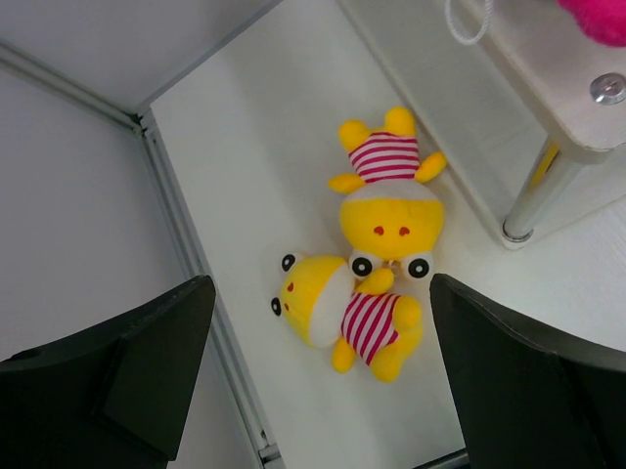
[request] Please tell me the depth of the shelf leg as seen from the camera.
[reply] 0.207 m.
[request] Please tell me the depth of the plush toy seen at (389, 215) as seen from the camera.
[reply] 0.422 m.
[request] Looking at the gripper, is the shelf leg off to its left or its right?
[reply] Right.
[request] Q: lateral offset of the plush toy seen at (389, 215) from the end effector's fingertips.
[reply] Right: 0.076 m.
